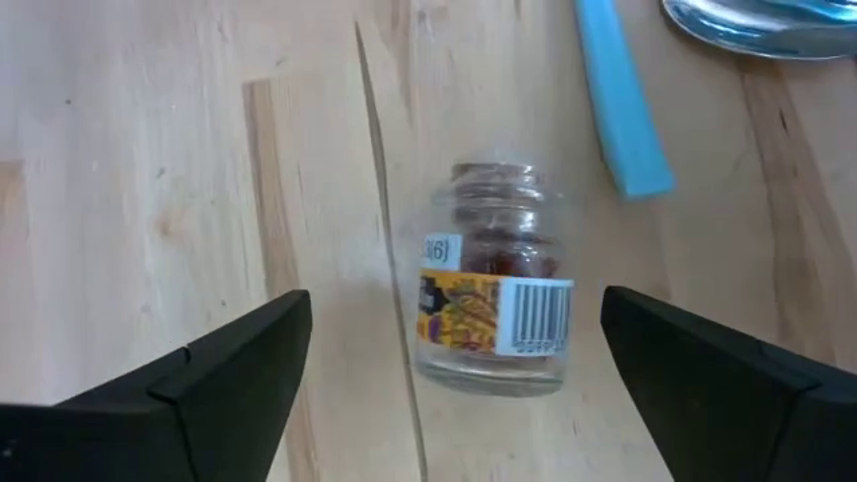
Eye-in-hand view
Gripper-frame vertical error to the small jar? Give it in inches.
up: 0.2 inches
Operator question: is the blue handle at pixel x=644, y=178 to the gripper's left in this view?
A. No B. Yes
A. No
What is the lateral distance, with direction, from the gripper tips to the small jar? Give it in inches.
right: 0.2 inches
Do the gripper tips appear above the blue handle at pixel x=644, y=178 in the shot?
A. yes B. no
B. no
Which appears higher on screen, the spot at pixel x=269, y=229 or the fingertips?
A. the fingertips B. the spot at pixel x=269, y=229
B. the spot at pixel x=269, y=229
